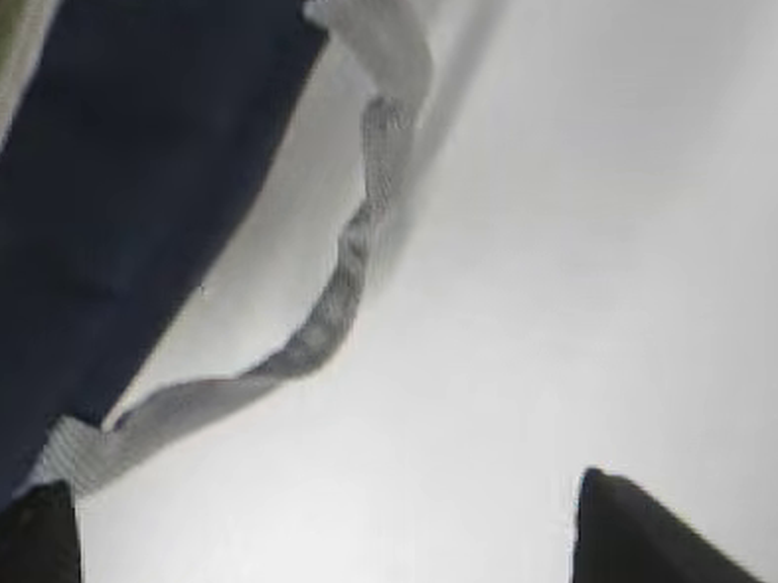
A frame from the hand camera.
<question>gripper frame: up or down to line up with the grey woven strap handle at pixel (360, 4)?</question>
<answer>It's up.</answer>
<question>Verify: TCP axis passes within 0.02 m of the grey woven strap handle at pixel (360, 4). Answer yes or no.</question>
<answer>no</answer>
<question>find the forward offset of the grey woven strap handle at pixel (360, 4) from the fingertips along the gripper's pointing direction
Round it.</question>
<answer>11 cm ahead.</answer>
